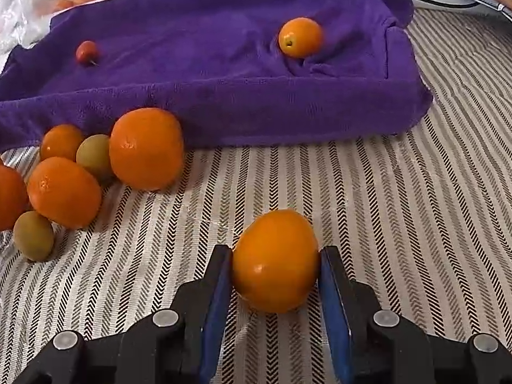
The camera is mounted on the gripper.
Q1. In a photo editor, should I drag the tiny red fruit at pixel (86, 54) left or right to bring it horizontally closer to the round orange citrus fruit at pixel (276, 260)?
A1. right

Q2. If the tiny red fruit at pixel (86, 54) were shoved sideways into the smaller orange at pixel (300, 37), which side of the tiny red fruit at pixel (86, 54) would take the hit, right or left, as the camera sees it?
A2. right

